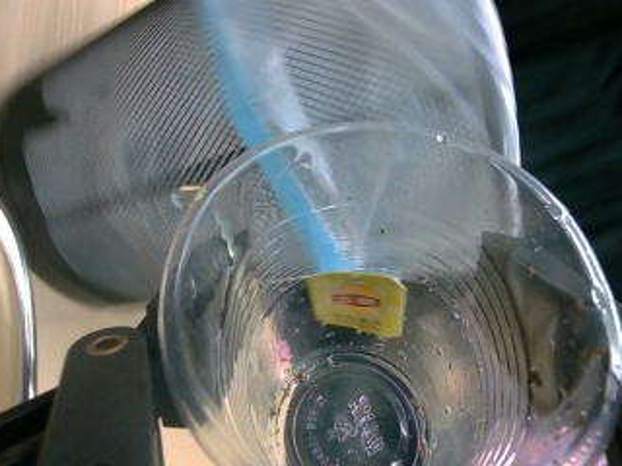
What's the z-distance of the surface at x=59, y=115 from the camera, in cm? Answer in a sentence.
The distance between the lens and the surface at x=59, y=115 is 23.1 centimetres.
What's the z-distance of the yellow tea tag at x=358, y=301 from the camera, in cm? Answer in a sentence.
The distance between the lens and the yellow tea tag at x=358, y=301 is 15.8 centimetres.
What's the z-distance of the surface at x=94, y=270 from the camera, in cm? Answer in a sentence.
The distance between the lens and the surface at x=94, y=270 is 27.2 centimetres.
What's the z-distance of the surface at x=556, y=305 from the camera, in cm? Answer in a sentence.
The distance between the lens and the surface at x=556, y=305 is 9.3 centimetres.
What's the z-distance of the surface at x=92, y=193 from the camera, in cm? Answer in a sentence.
The distance between the lens and the surface at x=92, y=193 is 22.8 centimetres.
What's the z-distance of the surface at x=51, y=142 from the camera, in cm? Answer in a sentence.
The distance between the lens and the surface at x=51, y=142 is 23.2 centimetres.
